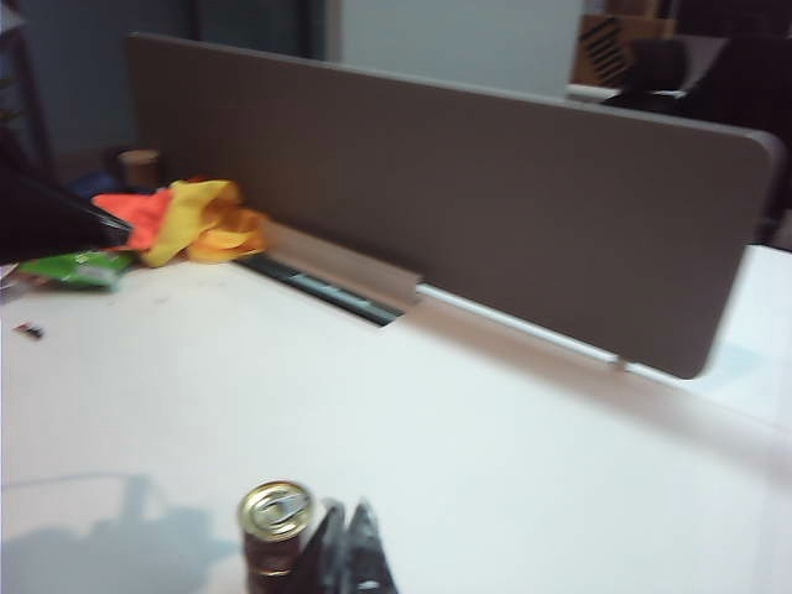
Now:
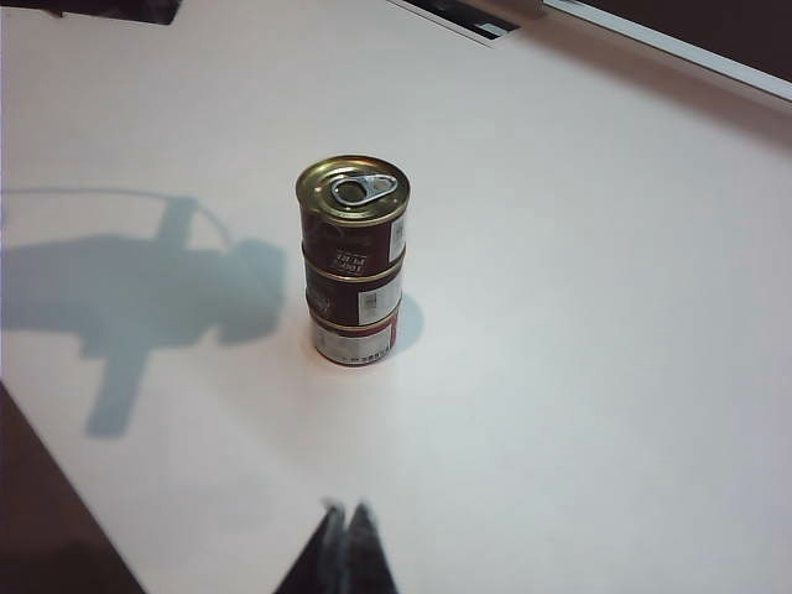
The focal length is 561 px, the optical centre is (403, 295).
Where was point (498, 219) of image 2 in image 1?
[388, 487]
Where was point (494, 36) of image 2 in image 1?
[386, 322]
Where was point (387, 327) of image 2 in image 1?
out of view
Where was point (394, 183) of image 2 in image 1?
[303, 501]
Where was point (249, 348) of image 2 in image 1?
out of view
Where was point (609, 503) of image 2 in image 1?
out of view
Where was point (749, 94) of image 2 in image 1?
[569, 357]
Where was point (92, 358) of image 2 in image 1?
out of view
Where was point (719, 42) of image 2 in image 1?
[542, 322]
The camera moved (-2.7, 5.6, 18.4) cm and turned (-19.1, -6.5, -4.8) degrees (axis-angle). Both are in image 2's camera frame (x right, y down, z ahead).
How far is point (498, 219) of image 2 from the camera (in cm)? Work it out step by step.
Match in image 1: (388, 487)
Lens distortion: small
Corrected for the turn = (388, 487) rotated by (19.1, 6.5, 4.8) degrees = (444, 294)
Disparity in y = 294 − 219 = 75 px
Pixels from centre = 294 − 295 = -1 px
Depth = (focal length × move down − pixels from centre × move ahead) / disparity = (561 × 5.6 − (-1) × 18.4) / 75 = (3141.6 − (-18.4)) / 75 = 3160 / 75 = 42.1 cm
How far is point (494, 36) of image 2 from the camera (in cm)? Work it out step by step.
Match in image 1: (386, 322)
Lens distortion: small
Corrected for the turn = (386, 322) rotated by (19.1, 6.5, 4.8) degrees = (457, 131)
Disparity in y = 131 − 36 = 95 px
Pixels from centre = 131 − 295 = -164 px
Depth = (focal length × move down − pixels from centre × move ahead) / disparity = (561 × 5.6 − (-164) × 18.4) / 95 = (3141.6 − (-3017.6)) / 95 = 6159.2 / 95 = 64.8 cm
